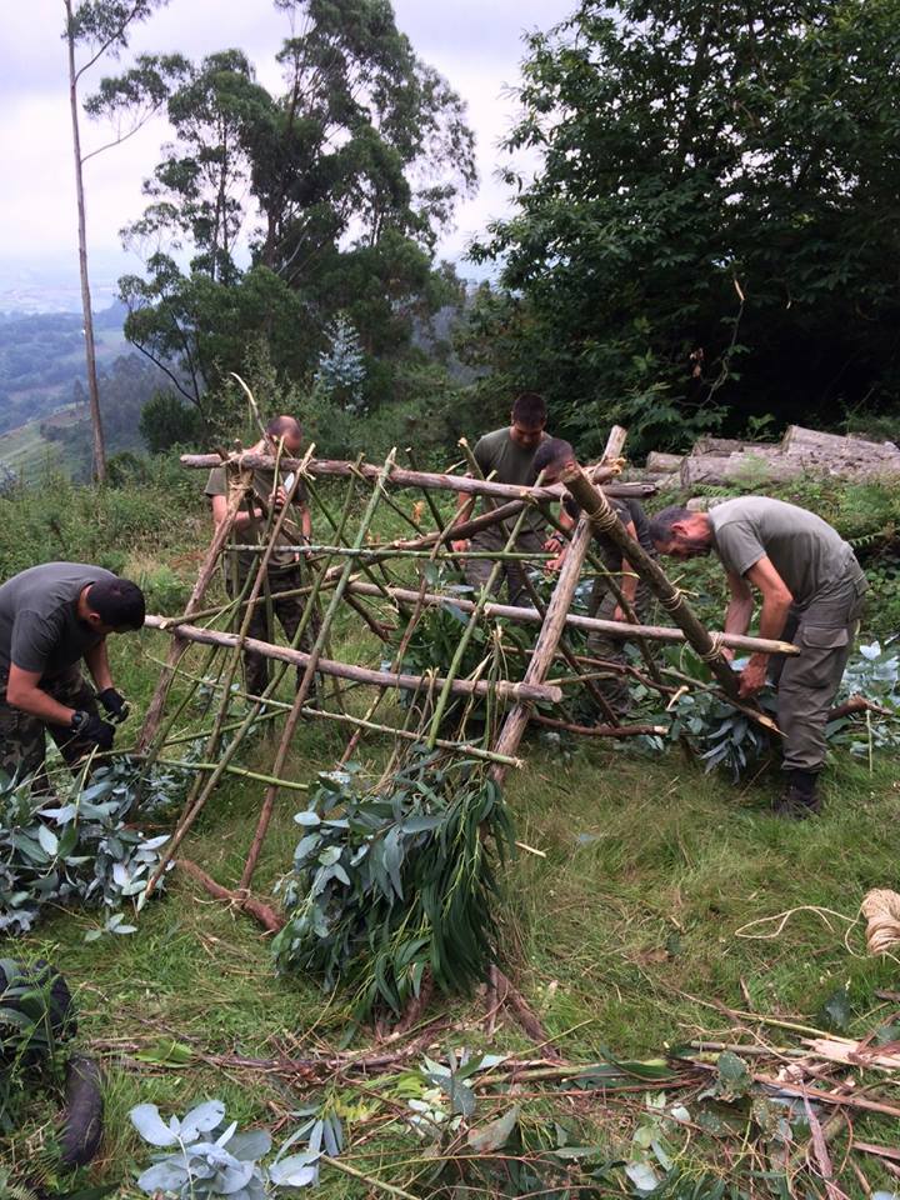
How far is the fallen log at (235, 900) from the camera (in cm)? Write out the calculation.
Endpoints: (176, 861), (280, 927)
Physical size ≈ 43.5 cm
Size in the image = √((280 - 176)² + (927 - 861)²) = 123 px
Focal length ≈ 870 px
Distance = focal length × physical size / size in the image = 870 × 43.5 / 123 = 307.7 cm
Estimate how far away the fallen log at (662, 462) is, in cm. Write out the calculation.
Endpoints: (646, 461), (681, 466)
Physical size ≈ 31.1 cm
Size in the image = √((681 - 646)² + (466 - 461)²) = 35 px
Distance = focal length × physical size / size in the image = 870 × 31.1 / 35 = 773.1 cm
